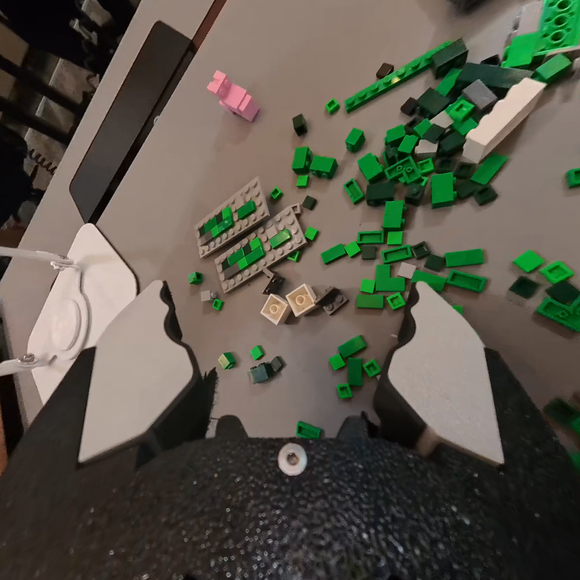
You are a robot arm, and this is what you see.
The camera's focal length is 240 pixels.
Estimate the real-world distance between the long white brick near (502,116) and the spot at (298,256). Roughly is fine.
Looks like 13 cm.
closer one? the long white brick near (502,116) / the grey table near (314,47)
The long white brick, by the look of it.
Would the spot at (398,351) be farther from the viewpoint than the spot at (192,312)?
nope
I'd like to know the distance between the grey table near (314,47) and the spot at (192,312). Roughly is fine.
Straight line: 24 cm.
